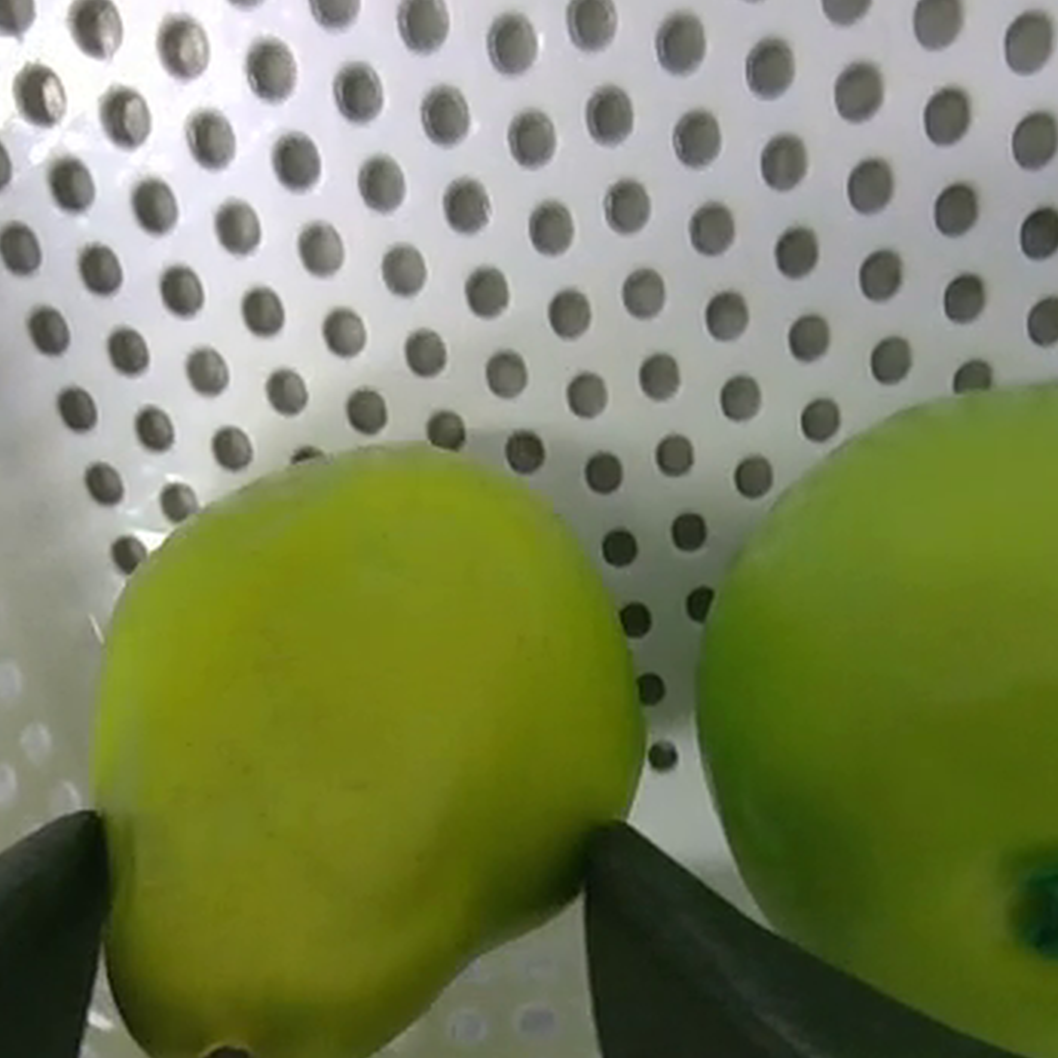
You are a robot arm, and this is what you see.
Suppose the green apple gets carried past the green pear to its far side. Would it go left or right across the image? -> left
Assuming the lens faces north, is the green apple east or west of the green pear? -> east
